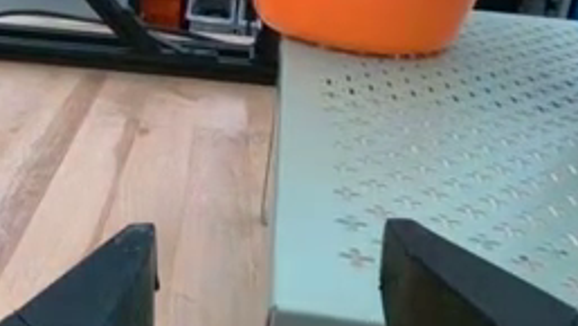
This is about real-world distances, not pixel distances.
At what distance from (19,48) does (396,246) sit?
732 mm

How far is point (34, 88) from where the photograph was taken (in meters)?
0.683

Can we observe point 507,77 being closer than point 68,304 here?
No

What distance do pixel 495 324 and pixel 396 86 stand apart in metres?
0.212

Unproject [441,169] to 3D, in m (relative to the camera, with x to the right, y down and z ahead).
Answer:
(0.042, 0.002, 0.214)

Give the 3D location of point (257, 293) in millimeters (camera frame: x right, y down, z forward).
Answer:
(-20, 77, 433)

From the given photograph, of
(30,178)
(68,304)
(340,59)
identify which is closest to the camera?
(68,304)

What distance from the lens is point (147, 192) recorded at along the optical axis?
523 millimetres

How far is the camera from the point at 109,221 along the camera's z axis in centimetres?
47.9

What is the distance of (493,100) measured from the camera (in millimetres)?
282

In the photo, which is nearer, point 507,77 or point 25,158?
point 507,77

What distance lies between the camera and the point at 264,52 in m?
0.775

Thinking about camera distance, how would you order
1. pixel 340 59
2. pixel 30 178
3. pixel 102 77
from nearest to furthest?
1. pixel 340 59
2. pixel 30 178
3. pixel 102 77

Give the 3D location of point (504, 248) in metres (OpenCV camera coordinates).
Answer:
(0.050, 0.020, 0.179)

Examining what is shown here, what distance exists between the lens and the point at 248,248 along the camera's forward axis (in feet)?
1.553

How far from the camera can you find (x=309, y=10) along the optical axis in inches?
12.38

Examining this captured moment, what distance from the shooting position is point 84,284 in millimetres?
80

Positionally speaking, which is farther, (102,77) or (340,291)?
(102,77)

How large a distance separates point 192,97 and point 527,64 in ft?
1.408

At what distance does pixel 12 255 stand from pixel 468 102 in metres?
0.289

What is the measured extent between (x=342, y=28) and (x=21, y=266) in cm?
24.1

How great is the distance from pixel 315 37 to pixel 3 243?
0.247 metres

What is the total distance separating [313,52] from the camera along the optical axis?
30.8 centimetres
